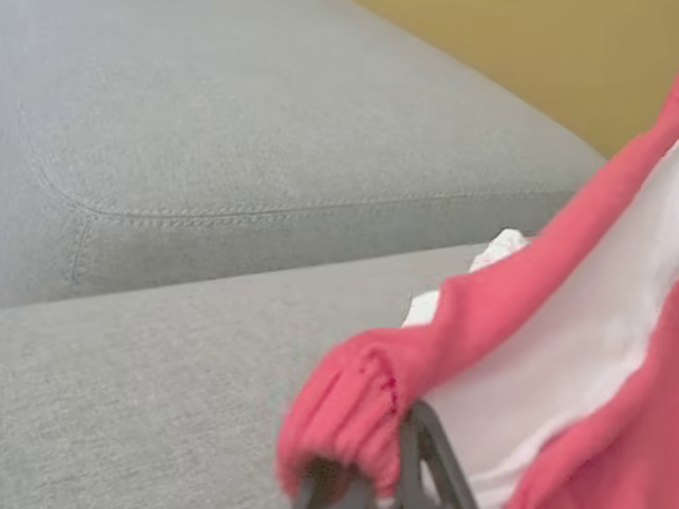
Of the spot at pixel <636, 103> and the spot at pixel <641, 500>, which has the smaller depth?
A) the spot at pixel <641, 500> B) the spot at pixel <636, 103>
A)

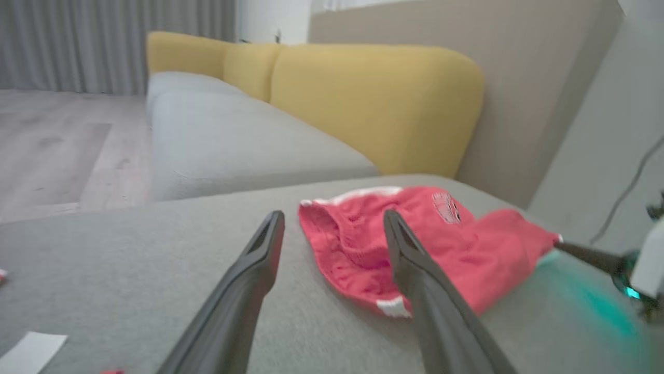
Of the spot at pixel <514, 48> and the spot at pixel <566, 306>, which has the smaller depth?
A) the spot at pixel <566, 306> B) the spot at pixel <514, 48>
A)

